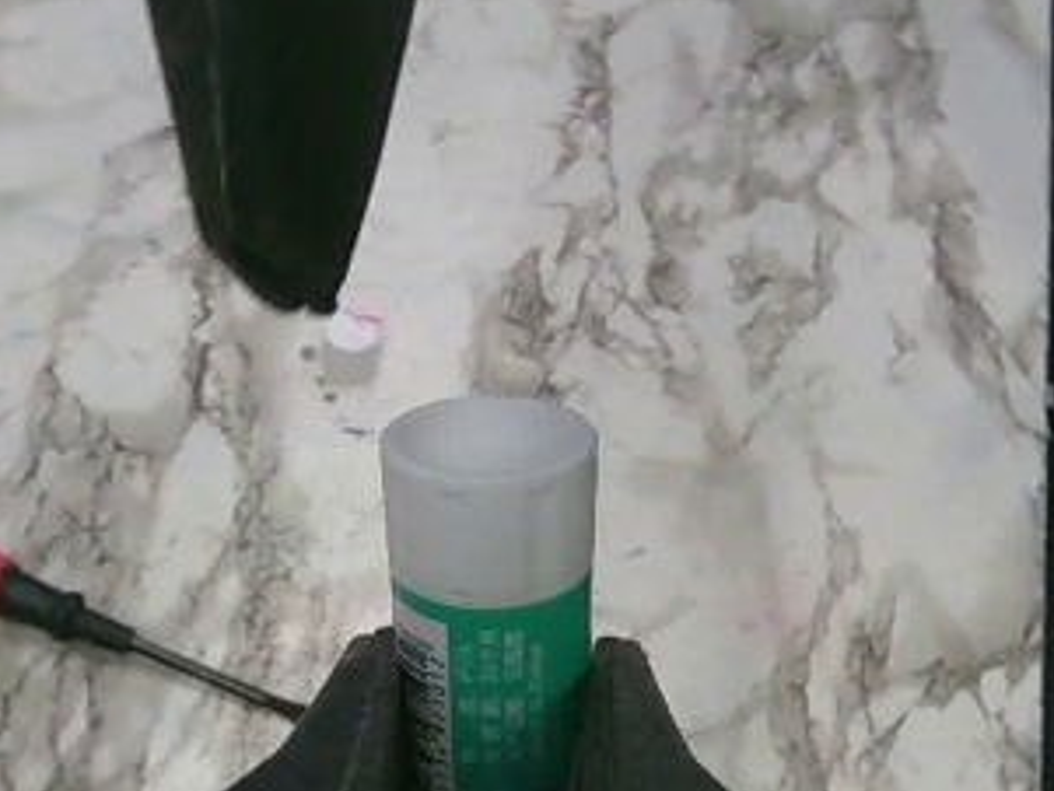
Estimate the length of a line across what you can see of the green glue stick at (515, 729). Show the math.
Physical size ≈ 1.4 cm
Edges: (407, 729), (576, 729)
Size in pixels = 576 - 407 = 169 px
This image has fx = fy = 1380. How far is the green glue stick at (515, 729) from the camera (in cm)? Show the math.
Distance from the camera = focal length * physical size / size in pixels = 1380 * 1.4 / 169 = 11.4 cm
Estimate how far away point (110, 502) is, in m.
0.444
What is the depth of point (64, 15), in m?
0.552
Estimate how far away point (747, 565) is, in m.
0.475
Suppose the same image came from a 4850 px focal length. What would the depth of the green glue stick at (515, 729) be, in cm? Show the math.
Distance from the camera = focal length * physical size / size in pixels = 4850 * 1.4 / 169 = 40.2 cm
